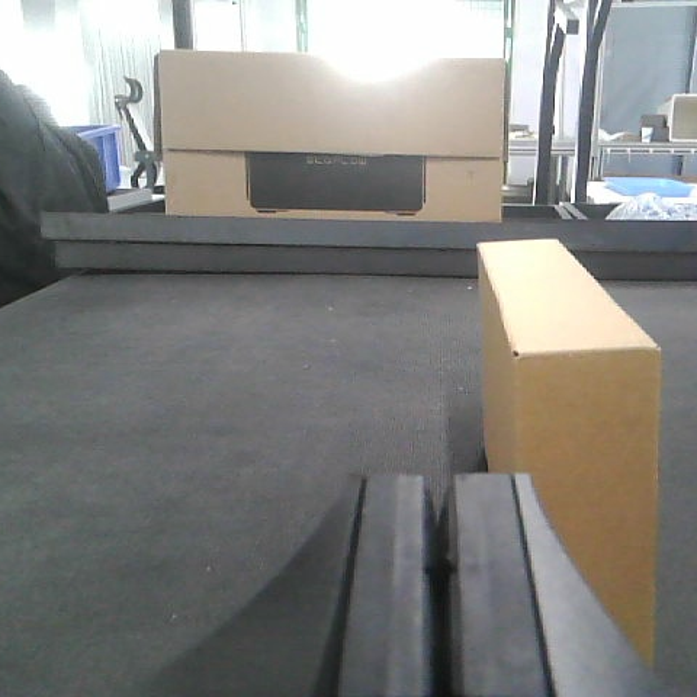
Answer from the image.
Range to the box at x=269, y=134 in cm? 93.9 cm
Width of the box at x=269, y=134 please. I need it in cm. 19.1 cm
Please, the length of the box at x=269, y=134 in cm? 45.9 cm
